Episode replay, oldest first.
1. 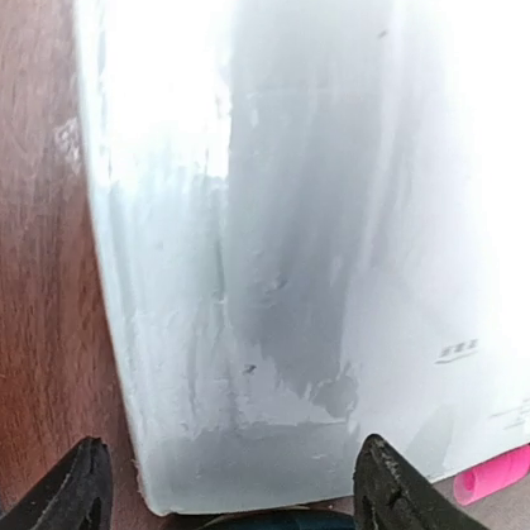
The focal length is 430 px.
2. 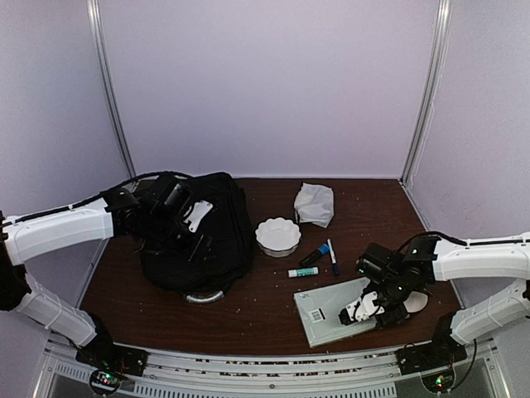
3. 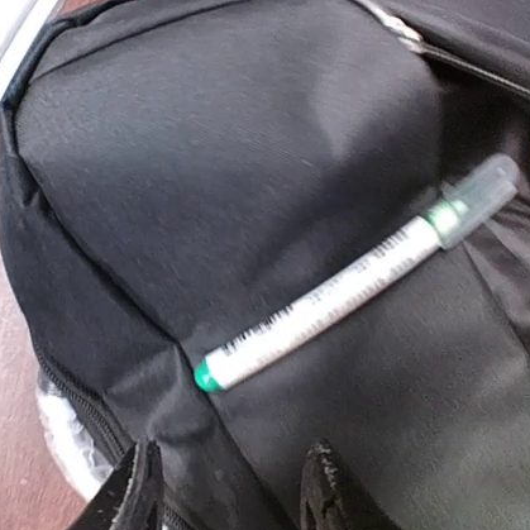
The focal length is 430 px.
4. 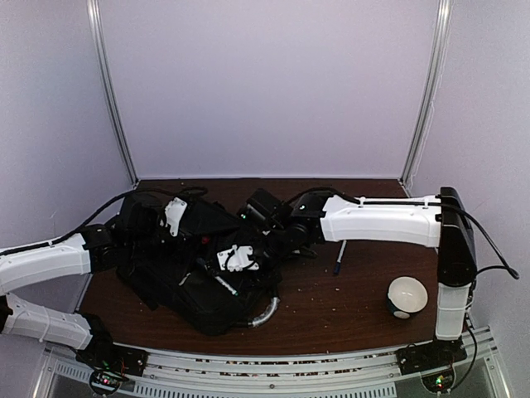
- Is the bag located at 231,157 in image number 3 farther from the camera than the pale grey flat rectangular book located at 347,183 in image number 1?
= yes
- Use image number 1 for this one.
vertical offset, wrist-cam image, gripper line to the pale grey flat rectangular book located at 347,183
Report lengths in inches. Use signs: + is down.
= -2.5
